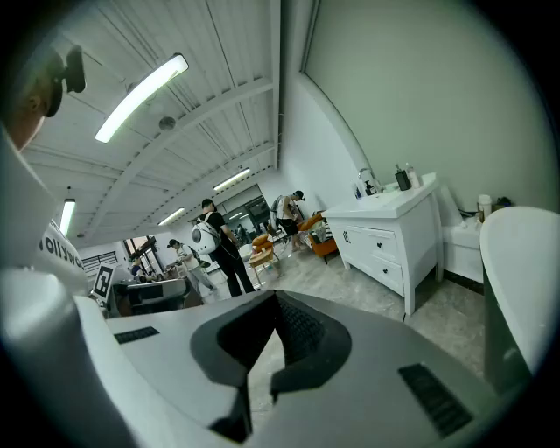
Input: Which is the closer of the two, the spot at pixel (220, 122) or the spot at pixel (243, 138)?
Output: the spot at pixel (220, 122)
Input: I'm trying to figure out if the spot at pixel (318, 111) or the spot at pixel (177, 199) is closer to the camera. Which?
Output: the spot at pixel (318, 111)
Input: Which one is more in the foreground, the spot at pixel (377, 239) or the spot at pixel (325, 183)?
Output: the spot at pixel (377, 239)
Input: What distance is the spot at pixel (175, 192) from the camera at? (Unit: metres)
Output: around 3.17 metres
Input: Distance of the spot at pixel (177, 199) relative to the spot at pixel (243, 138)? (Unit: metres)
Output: around 2.67 metres
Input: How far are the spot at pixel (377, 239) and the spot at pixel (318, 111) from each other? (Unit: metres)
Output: around 1.54 metres
